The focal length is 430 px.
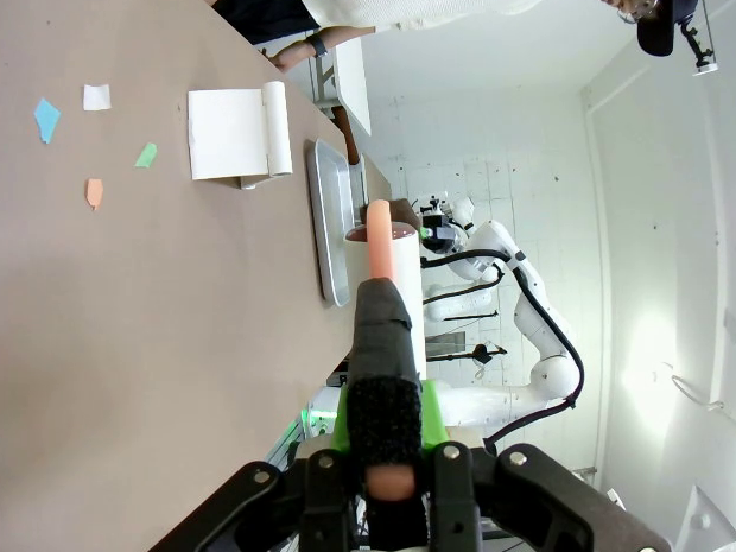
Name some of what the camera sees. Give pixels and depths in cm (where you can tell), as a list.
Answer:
- table (133, 348): 31.8 cm
- scraps (97, 99): 28.0 cm
- lint roller (385, 247)

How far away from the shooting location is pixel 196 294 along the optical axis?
1.392 ft

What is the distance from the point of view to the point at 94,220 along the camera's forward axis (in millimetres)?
283

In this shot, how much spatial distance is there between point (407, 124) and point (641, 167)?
2321 mm

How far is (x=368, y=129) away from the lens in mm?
1864

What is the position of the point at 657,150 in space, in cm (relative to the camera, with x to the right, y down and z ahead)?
(192.0, -87.0, 233.7)

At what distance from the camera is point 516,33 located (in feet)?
8.904

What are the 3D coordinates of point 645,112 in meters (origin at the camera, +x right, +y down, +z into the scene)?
(1.906, -1.165, 2.398)

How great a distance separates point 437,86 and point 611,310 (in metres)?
2.665

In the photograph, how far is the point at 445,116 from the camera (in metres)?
4.028

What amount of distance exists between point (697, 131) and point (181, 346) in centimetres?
262.6

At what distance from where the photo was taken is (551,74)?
330.1 centimetres

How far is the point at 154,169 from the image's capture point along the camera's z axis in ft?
1.192

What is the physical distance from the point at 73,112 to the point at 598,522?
37.1 centimetres

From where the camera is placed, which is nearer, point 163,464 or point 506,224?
point 163,464

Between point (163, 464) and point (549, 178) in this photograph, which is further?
point (549, 178)

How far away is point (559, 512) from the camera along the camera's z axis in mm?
78

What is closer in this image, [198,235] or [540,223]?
[198,235]
